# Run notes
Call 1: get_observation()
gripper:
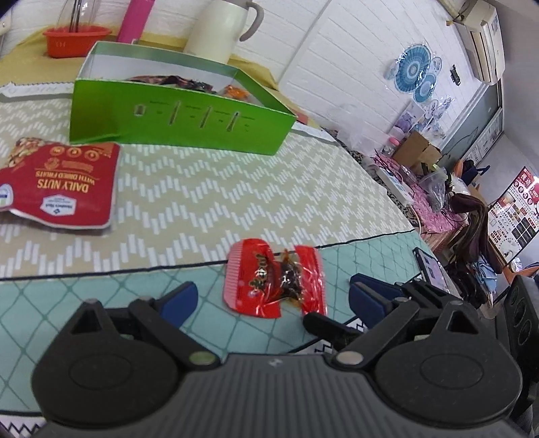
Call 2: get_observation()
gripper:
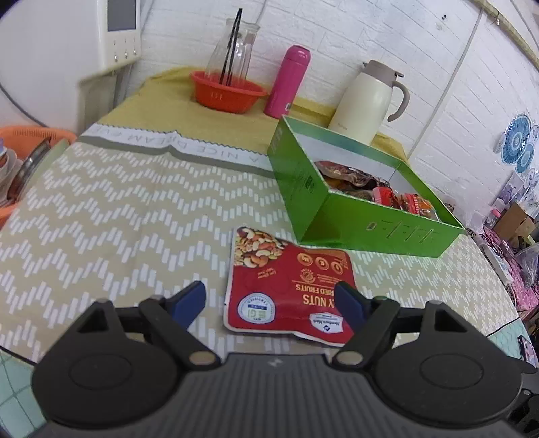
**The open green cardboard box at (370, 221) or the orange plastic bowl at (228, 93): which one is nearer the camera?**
the open green cardboard box

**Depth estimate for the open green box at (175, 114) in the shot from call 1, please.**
9.0 in

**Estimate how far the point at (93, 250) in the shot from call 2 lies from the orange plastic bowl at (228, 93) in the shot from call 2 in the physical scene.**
16.5 in

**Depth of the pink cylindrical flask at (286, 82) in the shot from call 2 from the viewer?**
21.5 in

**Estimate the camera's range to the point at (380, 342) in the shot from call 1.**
2.6 in

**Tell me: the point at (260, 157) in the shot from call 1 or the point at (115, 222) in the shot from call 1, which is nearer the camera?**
the point at (115, 222) in the shot from call 1

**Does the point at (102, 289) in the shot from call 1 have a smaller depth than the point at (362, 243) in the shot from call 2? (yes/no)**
yes

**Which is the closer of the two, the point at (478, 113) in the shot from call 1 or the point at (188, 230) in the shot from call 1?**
the point at (188, 230) in the shot from call 1

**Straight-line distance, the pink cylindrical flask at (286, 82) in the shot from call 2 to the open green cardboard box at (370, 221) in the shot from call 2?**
18.0 in

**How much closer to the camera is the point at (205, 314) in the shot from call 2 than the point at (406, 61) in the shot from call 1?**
31.1 in

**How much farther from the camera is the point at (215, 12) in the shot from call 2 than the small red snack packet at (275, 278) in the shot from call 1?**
10.7 in

